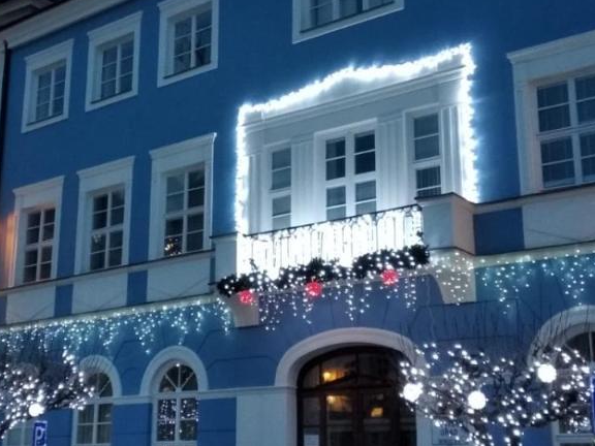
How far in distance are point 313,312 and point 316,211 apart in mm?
1643

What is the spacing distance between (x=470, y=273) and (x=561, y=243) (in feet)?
4.52

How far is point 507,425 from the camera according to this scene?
38.5 feet

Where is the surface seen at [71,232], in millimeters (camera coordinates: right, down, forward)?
(-4600, 200, 20984)

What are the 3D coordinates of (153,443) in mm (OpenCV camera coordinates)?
(-2549, 3899, 18294)

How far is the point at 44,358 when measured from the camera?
18.9 m

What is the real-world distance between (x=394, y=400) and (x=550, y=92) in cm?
515

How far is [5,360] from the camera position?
18.6m

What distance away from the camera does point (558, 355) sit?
13.9 metres

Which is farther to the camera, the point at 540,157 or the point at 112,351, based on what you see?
the point at 112,351

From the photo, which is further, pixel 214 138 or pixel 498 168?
pixel 214 138

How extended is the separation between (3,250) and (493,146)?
38.6 ft

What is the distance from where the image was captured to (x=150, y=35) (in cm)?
2084

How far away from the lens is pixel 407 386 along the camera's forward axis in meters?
12.4

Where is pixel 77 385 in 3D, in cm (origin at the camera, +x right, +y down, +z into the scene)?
(-391, 290, 1832)

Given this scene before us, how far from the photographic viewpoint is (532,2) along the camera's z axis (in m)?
15.5

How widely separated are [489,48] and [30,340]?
10.5 m

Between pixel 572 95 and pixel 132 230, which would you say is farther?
pixel 132 230

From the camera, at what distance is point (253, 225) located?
17.7 m

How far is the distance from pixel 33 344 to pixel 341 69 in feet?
26.2

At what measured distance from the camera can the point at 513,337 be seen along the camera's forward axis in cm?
1435
